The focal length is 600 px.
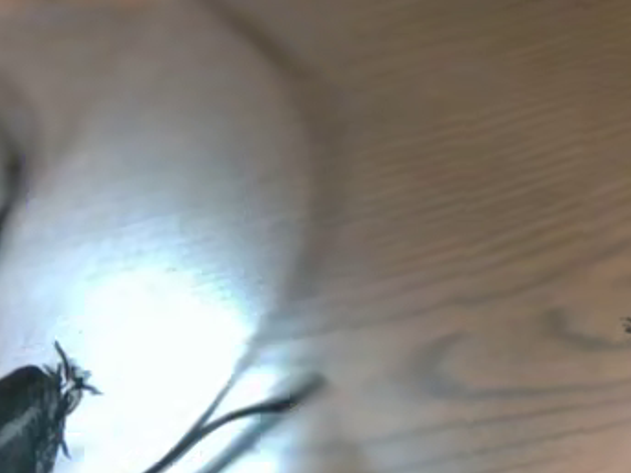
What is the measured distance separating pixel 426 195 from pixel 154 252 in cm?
12.7

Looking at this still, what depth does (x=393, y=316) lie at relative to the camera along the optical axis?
298 mm

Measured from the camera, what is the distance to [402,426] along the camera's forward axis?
0.32 m

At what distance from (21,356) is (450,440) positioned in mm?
219

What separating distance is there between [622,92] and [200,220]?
0.21 metres

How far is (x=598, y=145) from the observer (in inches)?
11.28

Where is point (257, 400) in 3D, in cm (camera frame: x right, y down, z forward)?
(-2.8, 8.1, 30.1)

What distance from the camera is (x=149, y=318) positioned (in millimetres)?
279

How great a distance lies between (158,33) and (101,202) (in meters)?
0.08

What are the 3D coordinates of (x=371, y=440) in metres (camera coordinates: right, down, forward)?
(0.030, 0.107, 0.319)

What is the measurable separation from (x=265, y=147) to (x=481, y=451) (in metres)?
0.21

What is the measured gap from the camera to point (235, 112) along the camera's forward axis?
256 millimetres

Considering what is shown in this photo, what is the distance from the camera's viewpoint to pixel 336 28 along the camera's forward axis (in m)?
0.25

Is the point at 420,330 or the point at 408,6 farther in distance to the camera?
the point at 420,330

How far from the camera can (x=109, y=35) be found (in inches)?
9.40

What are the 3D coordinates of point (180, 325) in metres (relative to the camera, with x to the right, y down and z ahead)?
(-0.062, 0.041, 0.282)

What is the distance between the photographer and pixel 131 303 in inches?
10.84

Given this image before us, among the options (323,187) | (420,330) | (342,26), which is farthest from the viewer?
(420,330)

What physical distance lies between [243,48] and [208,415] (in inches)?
6.91

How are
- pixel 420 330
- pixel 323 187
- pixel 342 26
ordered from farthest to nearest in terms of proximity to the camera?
1. pixel 420 330
2. pixel 323 187
3. pixel 342 26

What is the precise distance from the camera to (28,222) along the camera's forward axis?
0.844 feet

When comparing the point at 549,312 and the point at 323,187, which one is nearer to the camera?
the point at 323,187

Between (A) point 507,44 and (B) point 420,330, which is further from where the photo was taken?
(B) point 420,330
